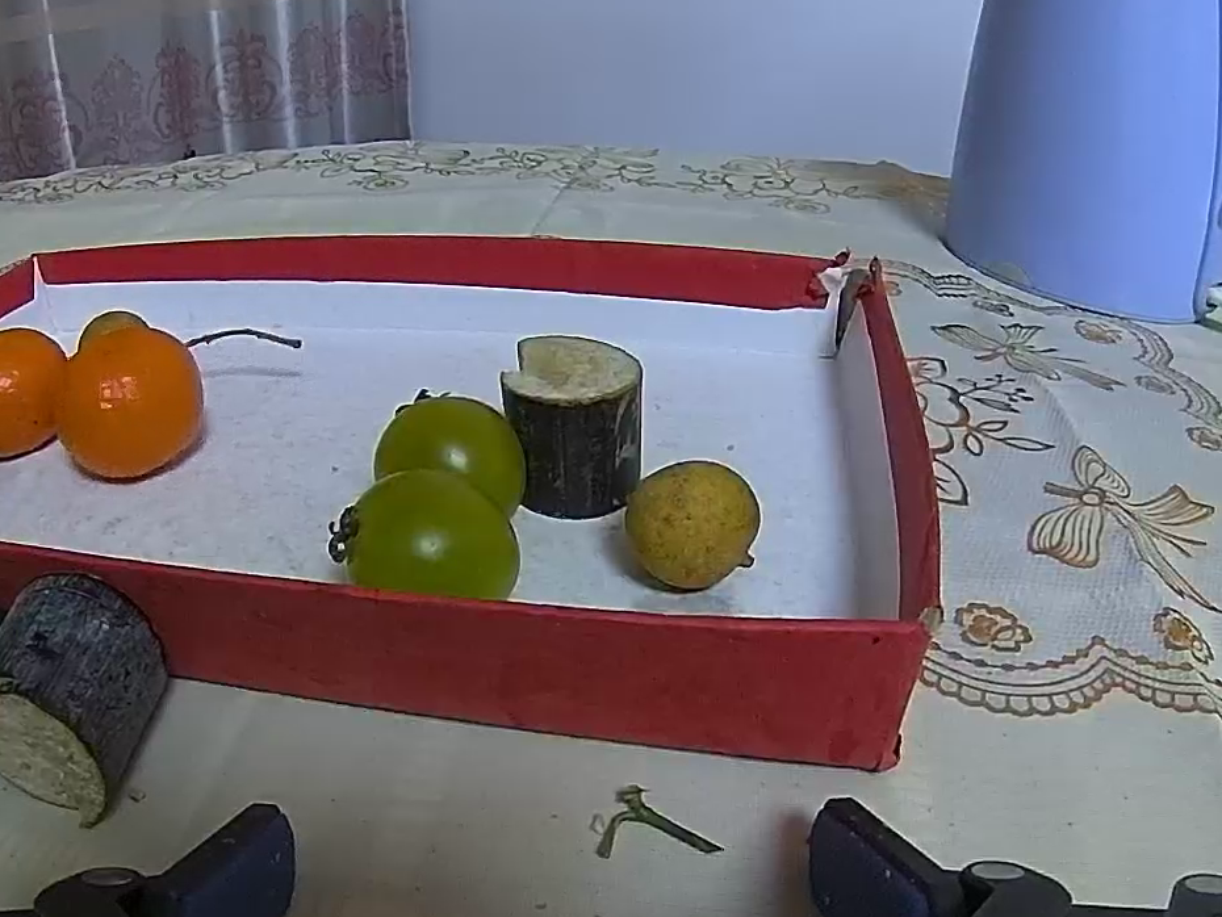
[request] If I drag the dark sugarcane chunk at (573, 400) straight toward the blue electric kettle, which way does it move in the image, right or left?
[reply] right
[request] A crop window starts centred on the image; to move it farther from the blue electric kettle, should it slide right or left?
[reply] left
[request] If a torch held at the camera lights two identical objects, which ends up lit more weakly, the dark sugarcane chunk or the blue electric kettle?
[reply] the blue electric kettle
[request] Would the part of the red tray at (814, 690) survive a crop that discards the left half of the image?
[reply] yes
